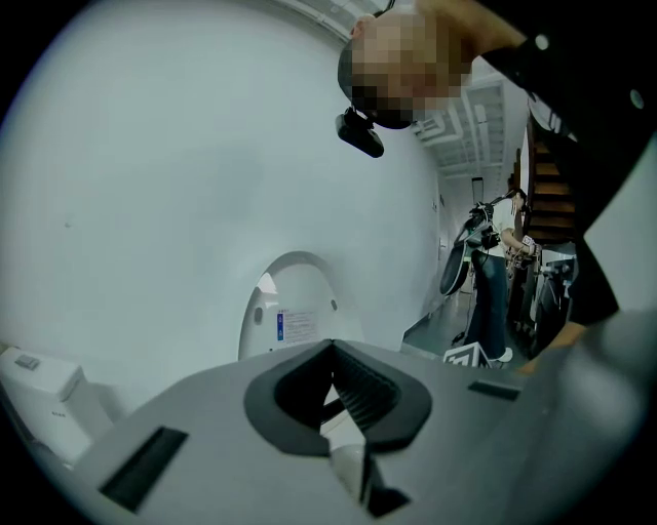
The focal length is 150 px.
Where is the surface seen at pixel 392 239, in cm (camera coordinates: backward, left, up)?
(-94.9, -42.5, 15.1)

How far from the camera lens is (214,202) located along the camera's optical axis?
34.0cm

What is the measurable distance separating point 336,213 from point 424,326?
1718 millimetres

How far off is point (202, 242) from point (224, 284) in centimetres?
12.3

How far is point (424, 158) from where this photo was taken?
58.06 inches

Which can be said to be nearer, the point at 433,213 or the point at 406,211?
the point at 406,211

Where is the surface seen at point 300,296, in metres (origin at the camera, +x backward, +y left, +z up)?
(-0.464, 0.081, -0.105)

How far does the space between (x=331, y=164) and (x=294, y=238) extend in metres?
0.37

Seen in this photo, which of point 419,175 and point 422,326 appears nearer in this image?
point 419,175

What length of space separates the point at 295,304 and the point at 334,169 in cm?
55.7

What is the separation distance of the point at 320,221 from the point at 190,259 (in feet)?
1.42

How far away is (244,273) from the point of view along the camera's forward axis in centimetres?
40.1

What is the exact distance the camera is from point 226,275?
0.37 metres

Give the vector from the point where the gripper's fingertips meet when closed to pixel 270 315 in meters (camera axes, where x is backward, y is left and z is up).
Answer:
(-0.289, 0.162, -0.091)

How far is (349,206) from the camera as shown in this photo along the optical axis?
2.190ft

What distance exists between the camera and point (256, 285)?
1.132 feet

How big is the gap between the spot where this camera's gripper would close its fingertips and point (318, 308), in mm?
404

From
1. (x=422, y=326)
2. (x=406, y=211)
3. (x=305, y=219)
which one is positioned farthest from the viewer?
(x=422, y=326)

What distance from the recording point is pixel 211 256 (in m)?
0.35

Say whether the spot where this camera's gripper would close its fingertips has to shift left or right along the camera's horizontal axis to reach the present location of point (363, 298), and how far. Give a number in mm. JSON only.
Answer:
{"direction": "right", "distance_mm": 184}

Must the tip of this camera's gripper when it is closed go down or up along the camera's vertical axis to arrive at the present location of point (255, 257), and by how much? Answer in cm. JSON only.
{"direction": "up", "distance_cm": 6.7}

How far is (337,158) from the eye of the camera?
606mm

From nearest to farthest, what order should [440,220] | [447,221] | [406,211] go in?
[406,211]
[440,220]
[447,221]

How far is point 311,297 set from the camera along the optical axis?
48.9 centimetres

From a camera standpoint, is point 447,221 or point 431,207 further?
point 447,221

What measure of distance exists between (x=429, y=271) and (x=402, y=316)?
0.79 meters

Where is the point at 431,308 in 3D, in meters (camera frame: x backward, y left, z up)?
(-1.860, -1.451, -0.631)
